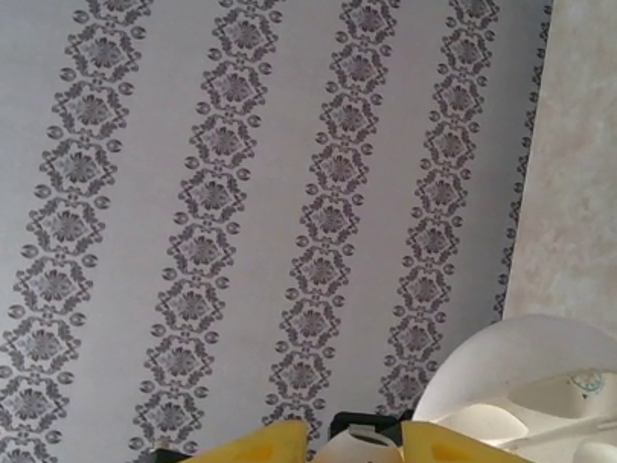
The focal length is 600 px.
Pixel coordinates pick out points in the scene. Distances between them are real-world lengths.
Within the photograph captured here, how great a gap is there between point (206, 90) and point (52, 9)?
16.6cm

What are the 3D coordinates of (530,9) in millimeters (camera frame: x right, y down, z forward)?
(289, -288, 754)

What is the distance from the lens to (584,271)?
0.554m

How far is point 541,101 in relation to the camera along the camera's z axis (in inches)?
26.54

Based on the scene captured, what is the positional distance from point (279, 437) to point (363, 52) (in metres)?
0.661

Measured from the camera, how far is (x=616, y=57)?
0.566 metres

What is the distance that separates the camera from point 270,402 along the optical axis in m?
0.673

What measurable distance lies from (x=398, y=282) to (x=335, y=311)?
84mm

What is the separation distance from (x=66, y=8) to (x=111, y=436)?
1.430ft

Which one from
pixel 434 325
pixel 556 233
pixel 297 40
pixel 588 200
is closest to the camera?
pixel 588 200

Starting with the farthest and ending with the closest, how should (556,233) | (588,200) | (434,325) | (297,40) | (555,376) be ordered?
1. (434,325)
2. (297,40)
3. (556,233)
4. (588,200)
5. (555,376)

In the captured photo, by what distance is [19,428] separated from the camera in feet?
1.991

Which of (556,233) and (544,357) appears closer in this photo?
(544,357)

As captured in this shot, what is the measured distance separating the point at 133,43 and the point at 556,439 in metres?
0.619

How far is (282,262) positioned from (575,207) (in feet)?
1.035

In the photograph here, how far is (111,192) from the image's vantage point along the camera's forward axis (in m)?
0.627

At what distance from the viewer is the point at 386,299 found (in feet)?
2.322

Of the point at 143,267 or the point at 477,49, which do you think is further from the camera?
the point at 477,49

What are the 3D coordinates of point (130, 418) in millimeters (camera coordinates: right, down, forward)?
(-184, 193, 634)

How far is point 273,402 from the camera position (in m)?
0.674

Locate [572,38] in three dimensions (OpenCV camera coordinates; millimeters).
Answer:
(291, -213, 638)

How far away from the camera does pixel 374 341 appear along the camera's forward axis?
0.704 metres
